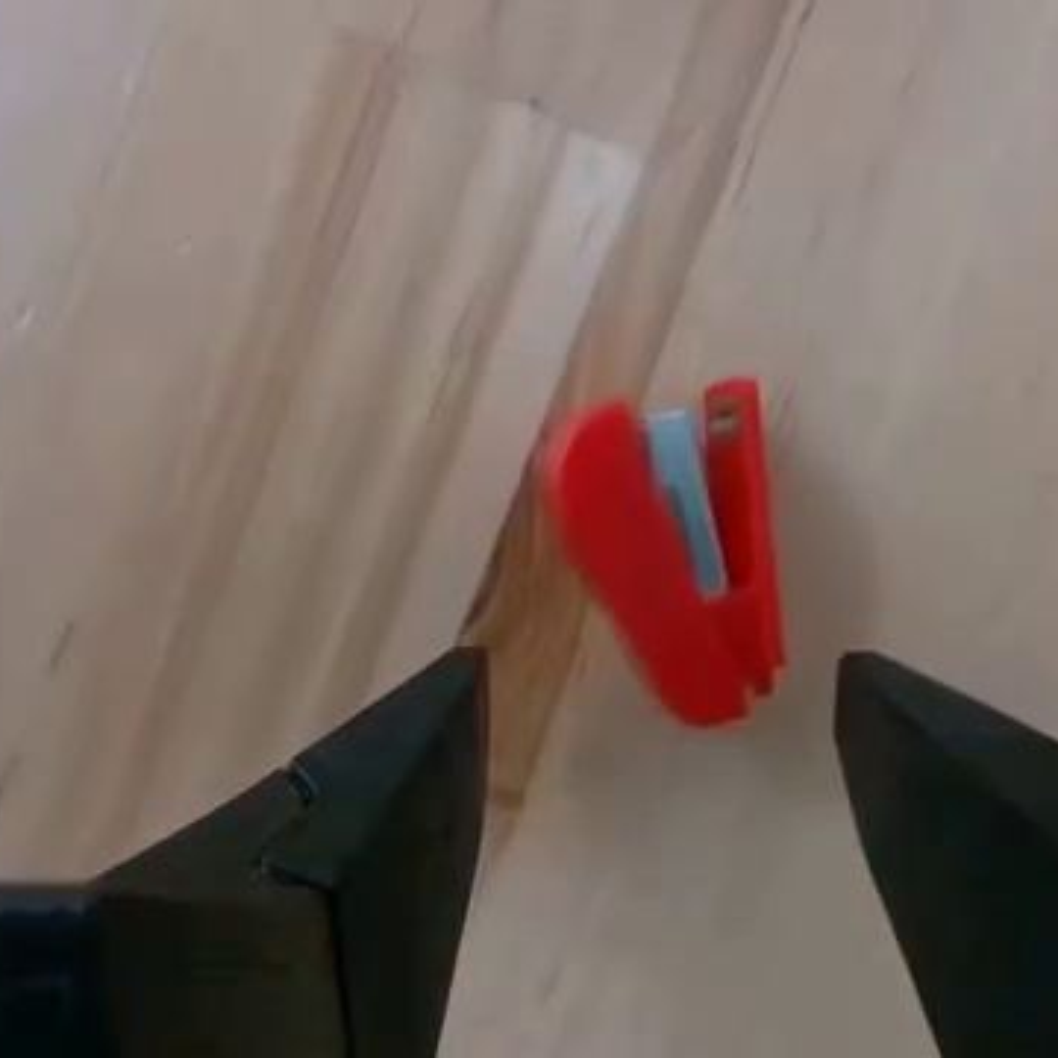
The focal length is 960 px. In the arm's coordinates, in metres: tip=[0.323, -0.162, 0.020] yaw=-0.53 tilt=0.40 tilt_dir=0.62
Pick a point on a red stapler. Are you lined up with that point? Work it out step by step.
Red stapler: at (677, 559)
Going straight down, the gripper lands at: (658, 701)
Error right in the image: about 0.001 m
Error up in the image: about 0.017 m
Image right, in the arm's axes = (cos(yaw), sin(yaw)) = (cos(-0.53), sin(-0.53)) = (0.863, -0.506)
Image up, in the arm's axes = (-sin(yaw), cos(yaw)) = (0.506, 0.863)
Move = error right * image right + error up * image up = 0.001 * (0.863, -0.506) + 0.017 * (0.506, 0.863) = (0.009, 0.014) m
New position = tip + move = (0.323, -0.162) + (0.009, 0.014) = (0.332, -0.148) m
Distance to move = sqrt(0.009^2 + 0.014^2) = 0.017 m
Lined up (within 0.02 m)? 0.017 < 0.02, so yes
